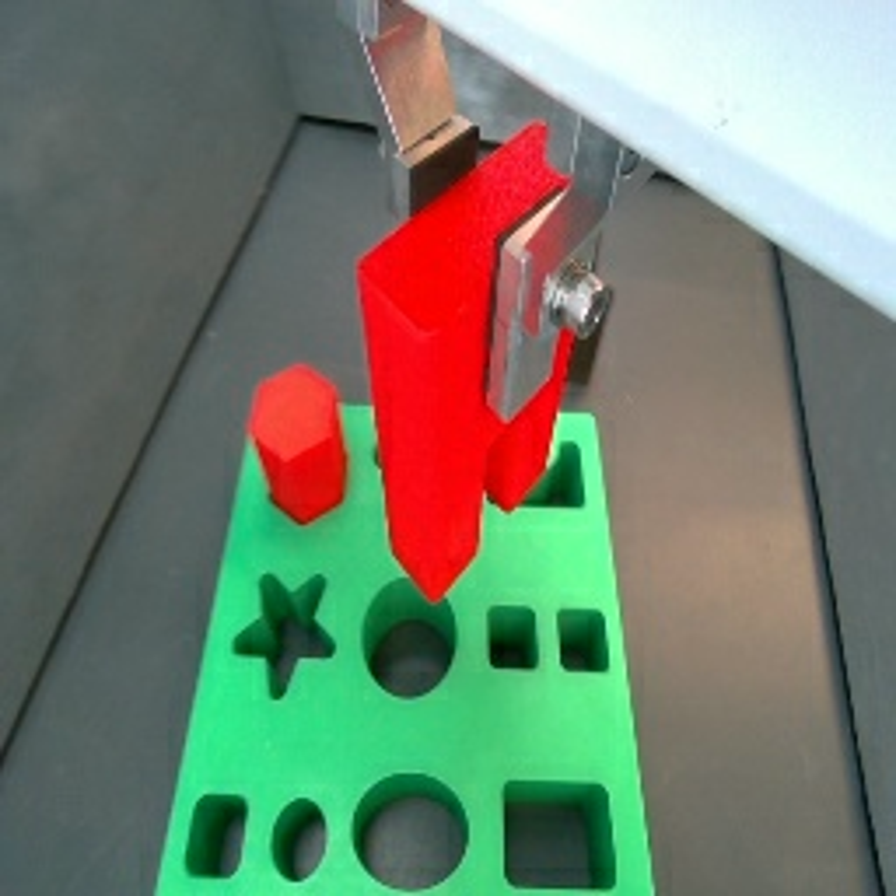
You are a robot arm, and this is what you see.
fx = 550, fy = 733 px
Which side of the frame, left or right, holds the short red hexagonal peg?
Answer:
Left.
Would a gripper entering from the left border of the photo reach the short red hexagonal peg sooner than one entering from the right border?
Answer:
Yes.
